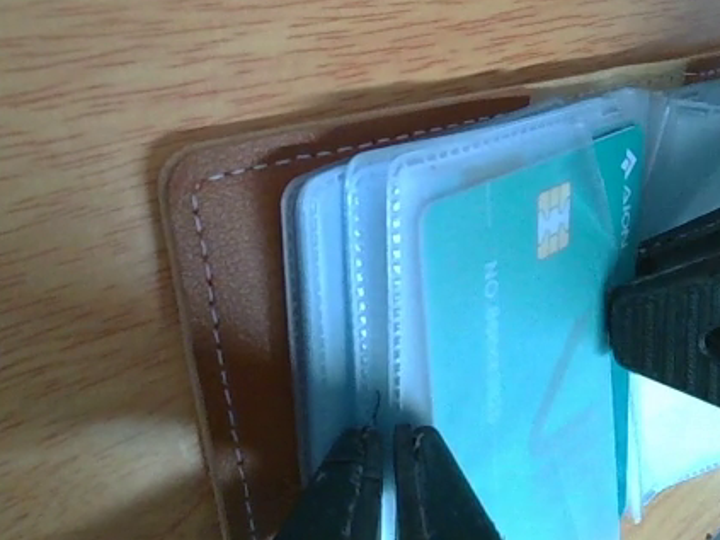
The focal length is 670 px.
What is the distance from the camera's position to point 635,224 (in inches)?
4.60

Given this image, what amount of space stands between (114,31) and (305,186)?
26 millimetres

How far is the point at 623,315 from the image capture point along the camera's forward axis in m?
0.116

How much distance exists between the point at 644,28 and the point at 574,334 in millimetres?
59

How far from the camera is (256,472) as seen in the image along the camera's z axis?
0.306ft

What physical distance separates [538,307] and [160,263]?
5.8 cm

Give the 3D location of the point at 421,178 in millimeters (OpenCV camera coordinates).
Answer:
(8, -12, 84)

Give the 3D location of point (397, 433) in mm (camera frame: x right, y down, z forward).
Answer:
(5, 22, 91)

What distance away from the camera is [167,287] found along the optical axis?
0.263ft

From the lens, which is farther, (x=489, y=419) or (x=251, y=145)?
(x=489, y=419)

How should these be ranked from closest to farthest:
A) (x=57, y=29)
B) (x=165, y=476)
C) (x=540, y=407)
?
(x=57, y=29), (x=165, y=476), (x=540, y=407)

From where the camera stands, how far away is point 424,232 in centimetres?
8.5

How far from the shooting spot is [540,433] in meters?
0.114

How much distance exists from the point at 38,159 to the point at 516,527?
95 millimetres

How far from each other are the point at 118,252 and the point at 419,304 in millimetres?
38

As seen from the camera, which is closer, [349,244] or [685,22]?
[349,244]

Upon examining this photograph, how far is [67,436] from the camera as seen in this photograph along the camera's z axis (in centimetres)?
7.8

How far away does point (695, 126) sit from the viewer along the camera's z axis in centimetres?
11.6

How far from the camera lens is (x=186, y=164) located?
0.077 meters

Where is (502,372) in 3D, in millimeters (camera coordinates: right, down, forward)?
(22, 16, 103)

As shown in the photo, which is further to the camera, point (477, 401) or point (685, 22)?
point (685, 22)

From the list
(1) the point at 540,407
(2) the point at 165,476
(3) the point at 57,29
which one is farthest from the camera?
(1) the point at 540,407

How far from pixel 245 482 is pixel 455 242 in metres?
0.043
